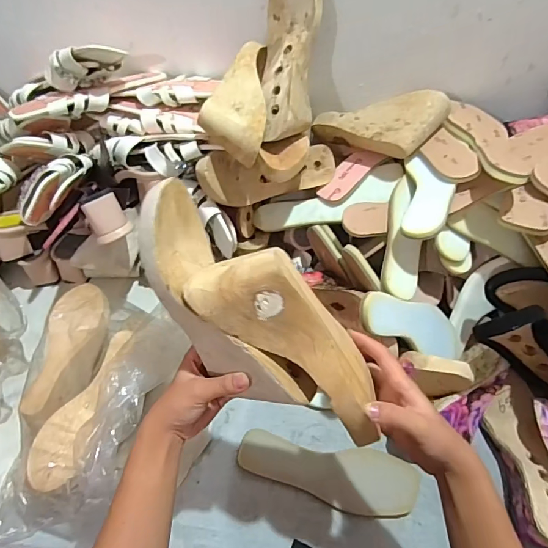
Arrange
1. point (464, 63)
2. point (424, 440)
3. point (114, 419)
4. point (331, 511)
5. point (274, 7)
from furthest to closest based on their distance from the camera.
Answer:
point (464, 63) > point (274, 7) > point (331, 511) > point (114, 419) > point (424, 440)

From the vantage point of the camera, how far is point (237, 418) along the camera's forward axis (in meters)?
0.600

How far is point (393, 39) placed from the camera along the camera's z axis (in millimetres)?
674

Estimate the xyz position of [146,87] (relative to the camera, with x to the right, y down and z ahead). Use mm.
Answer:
(-200, -287, 673)

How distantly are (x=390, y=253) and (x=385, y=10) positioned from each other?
13.85 inches

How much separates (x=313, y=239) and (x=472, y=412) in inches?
13.79

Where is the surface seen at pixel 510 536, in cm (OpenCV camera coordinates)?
(19.2, 21.5, 33.6)

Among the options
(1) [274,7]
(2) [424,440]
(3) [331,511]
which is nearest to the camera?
(2) [424,440]

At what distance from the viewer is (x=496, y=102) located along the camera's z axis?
0.731m

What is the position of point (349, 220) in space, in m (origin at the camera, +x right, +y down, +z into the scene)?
(0.108, -0.073, 0.626)

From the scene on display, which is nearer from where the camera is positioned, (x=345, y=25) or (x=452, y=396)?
(x=452, y=396)

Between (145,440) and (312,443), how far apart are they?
293 millimetres

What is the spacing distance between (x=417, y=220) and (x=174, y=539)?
0.514m

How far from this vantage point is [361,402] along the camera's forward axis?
0.356 m

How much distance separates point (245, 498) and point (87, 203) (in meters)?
0.442

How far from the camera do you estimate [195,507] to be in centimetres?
52.5

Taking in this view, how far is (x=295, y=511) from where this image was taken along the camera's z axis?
0.529 m

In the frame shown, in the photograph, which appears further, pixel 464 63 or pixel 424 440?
pixel 464 63

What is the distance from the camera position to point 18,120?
0.640 meters

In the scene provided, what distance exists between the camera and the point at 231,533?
50.9 cm

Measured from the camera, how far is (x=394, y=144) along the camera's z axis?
0.627 m

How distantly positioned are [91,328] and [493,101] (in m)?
0.721

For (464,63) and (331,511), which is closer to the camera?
(331,511)
